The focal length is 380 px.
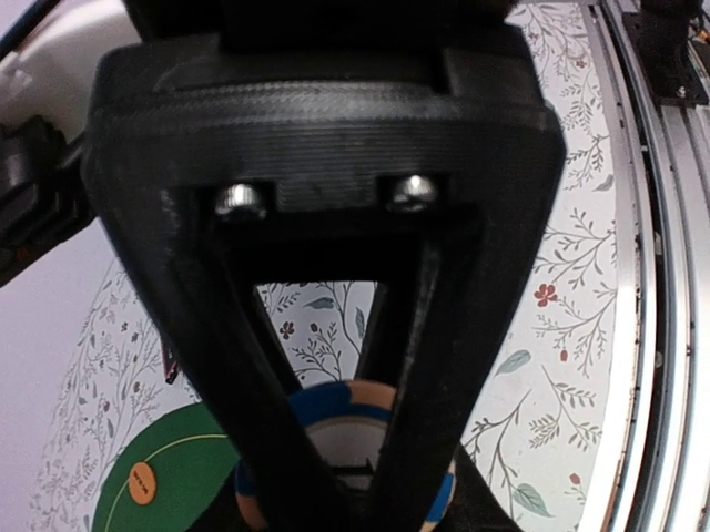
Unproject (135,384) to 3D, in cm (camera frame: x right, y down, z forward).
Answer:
(-26.9, 15.3, 40.3)

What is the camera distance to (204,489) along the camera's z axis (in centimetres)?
29.5

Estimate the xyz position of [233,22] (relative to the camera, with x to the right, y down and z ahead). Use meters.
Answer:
(-0.014, -0.028, 0.037)

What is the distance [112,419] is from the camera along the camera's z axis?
393 mm

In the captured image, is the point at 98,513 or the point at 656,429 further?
the point at 98,513

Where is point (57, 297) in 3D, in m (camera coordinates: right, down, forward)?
(-0.479, 0.059, 0.485)

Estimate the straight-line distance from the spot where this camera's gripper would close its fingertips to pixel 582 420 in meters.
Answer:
0.199

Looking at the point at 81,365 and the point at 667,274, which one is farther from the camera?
the point at 81,365

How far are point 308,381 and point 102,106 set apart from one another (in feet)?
0.984

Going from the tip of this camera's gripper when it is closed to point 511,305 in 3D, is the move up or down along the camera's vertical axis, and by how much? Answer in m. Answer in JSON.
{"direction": "up", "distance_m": 0.046}

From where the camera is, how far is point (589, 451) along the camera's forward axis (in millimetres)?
193

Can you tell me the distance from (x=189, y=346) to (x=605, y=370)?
0.874 feet

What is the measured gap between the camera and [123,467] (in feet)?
1.140

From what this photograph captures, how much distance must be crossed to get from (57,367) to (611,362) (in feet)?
2.395

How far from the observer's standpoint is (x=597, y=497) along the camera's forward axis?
0.579 ft

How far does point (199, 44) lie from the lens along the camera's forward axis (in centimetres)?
3.9

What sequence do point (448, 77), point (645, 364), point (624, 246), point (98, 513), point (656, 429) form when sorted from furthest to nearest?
point (98, 513)
point (624, 246)
point (645, 364)
point (656, 429)
point (448, 77)

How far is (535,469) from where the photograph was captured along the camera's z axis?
20.5cm

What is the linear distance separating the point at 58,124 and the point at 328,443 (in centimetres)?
8.8

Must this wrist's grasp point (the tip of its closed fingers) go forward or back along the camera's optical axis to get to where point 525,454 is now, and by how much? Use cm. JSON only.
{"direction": "forward", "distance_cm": 11.9}

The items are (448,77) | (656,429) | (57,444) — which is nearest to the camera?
(448,77)

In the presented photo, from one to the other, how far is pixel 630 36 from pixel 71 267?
0.881 meters

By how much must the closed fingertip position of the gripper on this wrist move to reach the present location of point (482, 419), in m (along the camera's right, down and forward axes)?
(0.091, 0.059, 0.144)

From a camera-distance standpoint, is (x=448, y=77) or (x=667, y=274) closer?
(x=448, y=77)

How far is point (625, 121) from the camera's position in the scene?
0.302 metres

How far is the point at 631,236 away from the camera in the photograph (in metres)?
0.248
